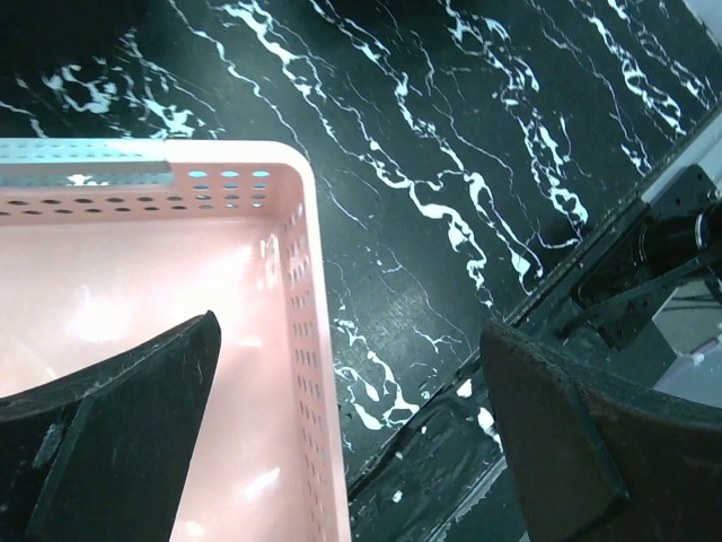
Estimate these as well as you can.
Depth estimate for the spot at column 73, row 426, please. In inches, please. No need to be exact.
3
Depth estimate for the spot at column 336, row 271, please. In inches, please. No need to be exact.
13
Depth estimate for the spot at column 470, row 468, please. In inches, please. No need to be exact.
13
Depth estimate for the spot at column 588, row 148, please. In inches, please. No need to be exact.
16
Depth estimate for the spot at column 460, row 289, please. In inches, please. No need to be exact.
14
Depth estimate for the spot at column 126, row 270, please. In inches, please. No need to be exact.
10
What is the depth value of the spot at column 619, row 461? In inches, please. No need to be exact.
3
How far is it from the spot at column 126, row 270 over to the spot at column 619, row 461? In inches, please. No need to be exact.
10
